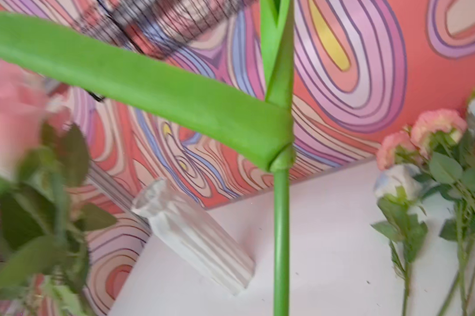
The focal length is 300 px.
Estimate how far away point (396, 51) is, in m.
0.50
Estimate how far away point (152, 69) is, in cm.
8.5
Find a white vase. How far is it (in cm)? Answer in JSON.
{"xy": [185, 227], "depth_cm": 47.0}
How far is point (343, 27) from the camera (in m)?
0.50
